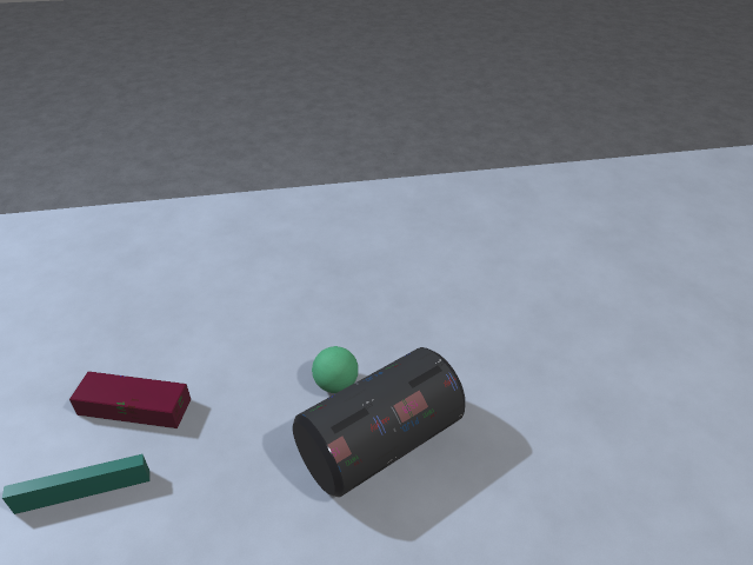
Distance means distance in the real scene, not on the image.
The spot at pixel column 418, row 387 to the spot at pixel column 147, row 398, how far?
0.221 meters
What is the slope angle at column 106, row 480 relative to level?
90°
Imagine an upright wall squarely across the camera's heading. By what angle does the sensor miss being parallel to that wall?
41°
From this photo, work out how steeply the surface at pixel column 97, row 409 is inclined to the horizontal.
89°
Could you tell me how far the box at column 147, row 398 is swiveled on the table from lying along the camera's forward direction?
82°
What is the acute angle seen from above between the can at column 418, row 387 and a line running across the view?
36°
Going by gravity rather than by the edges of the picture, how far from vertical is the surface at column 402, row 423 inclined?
40°
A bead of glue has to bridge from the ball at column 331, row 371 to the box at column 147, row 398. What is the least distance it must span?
0.104 meters
